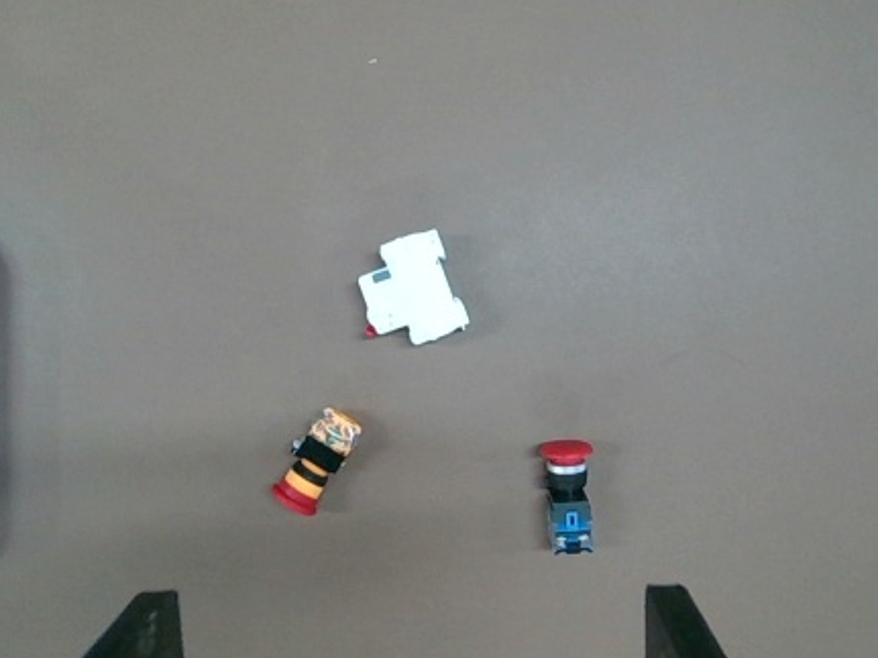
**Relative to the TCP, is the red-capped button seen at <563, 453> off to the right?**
Yes.

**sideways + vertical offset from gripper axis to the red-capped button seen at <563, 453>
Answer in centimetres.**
Right by 8.6 centimetres; down by 8.8 centimetres.

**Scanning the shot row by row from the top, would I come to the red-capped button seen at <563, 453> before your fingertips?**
Yes.

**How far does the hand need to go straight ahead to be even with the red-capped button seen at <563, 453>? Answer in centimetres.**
40.1 centimetres.

